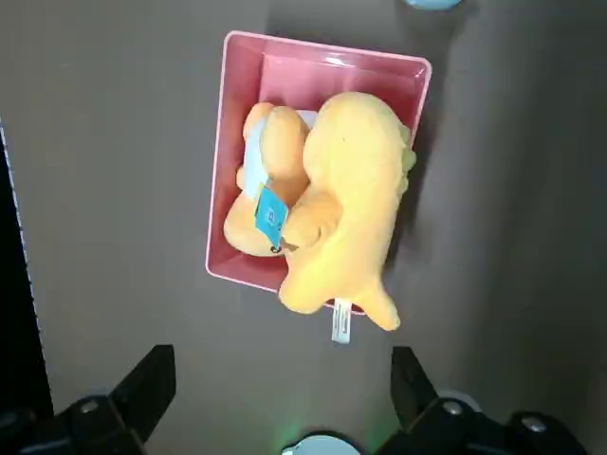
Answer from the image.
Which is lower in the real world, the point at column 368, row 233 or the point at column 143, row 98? the point at column 143, row 98
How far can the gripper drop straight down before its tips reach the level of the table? 0.417 metres
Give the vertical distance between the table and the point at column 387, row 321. 0.167 metres
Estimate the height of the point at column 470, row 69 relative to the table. 0.000 metres
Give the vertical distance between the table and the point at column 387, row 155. 0.161 metres
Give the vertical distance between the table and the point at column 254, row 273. 0.070 metres
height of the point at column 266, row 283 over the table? 0.084 metres
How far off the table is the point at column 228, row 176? 0.063 metres
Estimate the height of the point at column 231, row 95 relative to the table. 0.080 metres
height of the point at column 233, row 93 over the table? 0.075 metres
